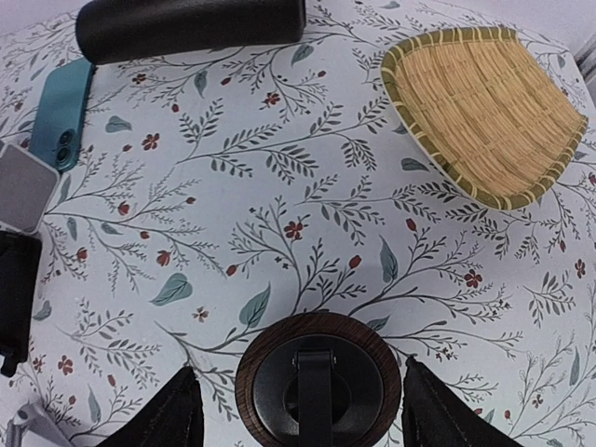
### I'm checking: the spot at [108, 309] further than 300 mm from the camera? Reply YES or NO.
NO

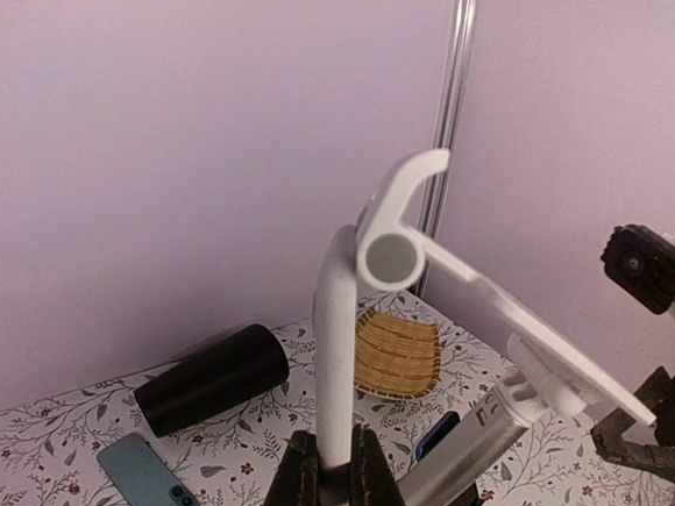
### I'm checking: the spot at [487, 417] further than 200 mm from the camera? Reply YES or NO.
NO

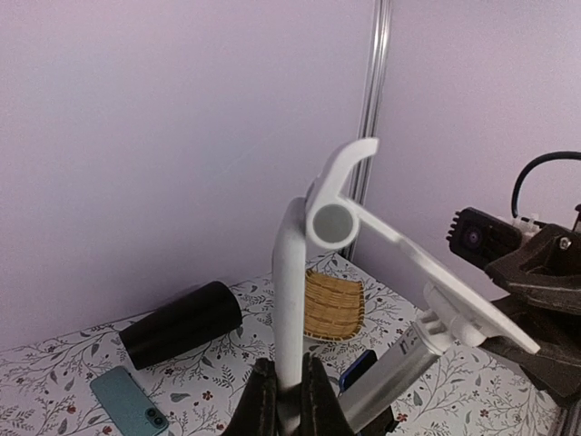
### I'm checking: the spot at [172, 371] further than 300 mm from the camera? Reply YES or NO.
YES

